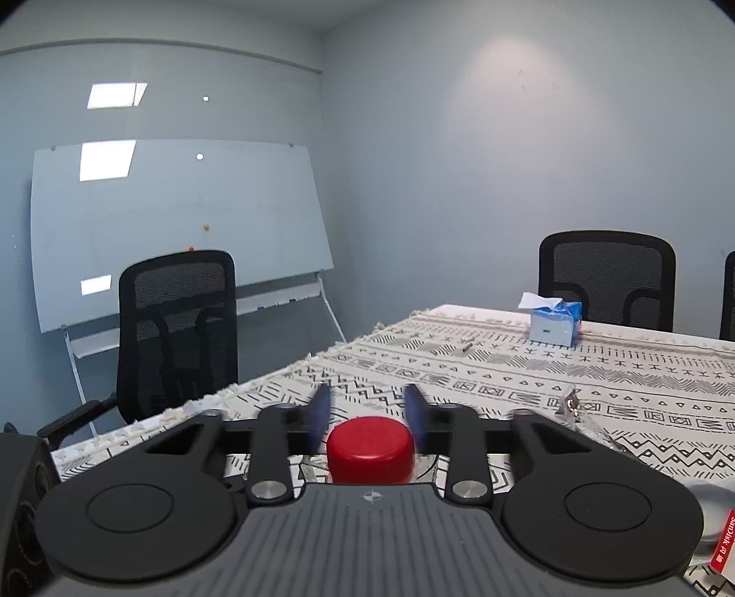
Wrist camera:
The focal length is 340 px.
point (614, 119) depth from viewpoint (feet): 4.2
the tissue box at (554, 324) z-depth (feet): 2.3
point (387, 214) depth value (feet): 7.8
